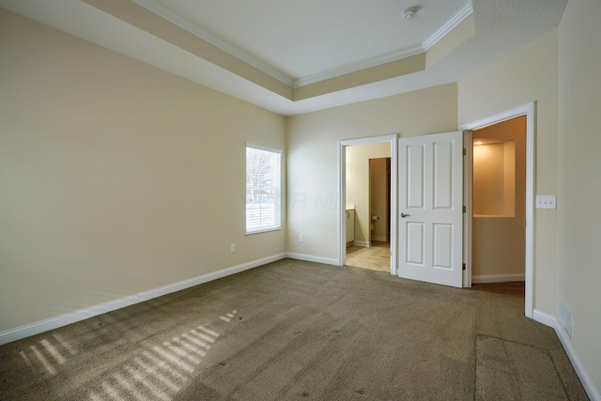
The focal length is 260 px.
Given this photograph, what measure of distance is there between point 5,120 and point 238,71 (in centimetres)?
229

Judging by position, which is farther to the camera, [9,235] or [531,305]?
[531,305]

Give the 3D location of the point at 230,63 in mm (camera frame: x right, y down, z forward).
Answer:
(-879, -1723, 3258)

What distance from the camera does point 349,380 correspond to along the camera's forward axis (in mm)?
1740

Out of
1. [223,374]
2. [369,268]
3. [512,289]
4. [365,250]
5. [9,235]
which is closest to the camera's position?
[223,374]

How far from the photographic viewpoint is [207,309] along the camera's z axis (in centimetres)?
285

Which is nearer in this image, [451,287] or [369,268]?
[451,287]

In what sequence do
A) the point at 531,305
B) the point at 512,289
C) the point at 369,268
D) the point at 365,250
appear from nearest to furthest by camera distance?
the point at 531,305, the point at 512,289, the point at 369,268, the point at 365,250

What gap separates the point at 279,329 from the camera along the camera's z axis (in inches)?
95.6

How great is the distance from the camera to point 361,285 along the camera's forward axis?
3.64 metres

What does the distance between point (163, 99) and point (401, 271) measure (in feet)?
13.4

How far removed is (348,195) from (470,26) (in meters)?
4.45

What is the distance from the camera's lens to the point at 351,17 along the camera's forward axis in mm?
2678

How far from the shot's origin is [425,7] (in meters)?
2.52

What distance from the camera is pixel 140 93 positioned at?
3.00 metres

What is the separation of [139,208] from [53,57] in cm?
159

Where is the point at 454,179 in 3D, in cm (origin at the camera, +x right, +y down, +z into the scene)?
(208, -28, 351)

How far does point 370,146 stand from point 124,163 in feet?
16.6

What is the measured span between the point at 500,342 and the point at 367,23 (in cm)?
329

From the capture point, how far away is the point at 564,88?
218 cm

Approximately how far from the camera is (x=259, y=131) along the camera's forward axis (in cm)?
461

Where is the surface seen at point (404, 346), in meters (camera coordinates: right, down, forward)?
(0.86, 1.21, 2.15)
